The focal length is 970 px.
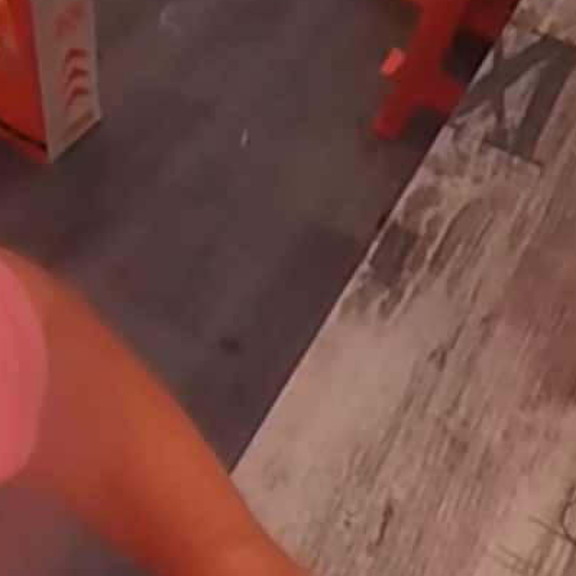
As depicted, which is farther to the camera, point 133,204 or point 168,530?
point 133,204

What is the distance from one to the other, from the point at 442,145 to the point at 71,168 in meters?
1.02

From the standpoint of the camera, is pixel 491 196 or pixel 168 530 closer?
pixel 168 530

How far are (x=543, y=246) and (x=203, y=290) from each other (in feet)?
3.18

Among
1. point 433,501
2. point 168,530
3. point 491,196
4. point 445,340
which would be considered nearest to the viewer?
point 168,530

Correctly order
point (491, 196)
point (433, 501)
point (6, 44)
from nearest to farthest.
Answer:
point (433, 501) < point (491, 196) < point (6, 44)

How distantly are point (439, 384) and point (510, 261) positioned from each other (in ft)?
0.38

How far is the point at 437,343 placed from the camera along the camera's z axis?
633 mm

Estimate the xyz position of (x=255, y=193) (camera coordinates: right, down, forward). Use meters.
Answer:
(-0.054, -0.156, 1.594)

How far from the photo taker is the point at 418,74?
1659 mm

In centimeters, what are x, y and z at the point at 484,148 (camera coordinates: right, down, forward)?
(14.8, -10.5, 73.4)

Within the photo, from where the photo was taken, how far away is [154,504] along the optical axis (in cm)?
45.9

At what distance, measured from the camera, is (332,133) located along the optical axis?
5.670 feet

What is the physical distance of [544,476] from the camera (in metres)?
0.59

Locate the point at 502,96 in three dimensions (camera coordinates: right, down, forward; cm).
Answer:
(17.1, -15.3, 77.5)

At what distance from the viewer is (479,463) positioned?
58.9cm

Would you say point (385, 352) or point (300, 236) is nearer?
point (385, 352)

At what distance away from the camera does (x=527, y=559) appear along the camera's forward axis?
0.56 m

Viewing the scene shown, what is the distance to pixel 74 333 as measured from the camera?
47.8cm

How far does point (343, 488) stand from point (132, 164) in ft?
3.75

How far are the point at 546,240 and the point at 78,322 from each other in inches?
14.09

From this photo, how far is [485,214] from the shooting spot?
698 mm
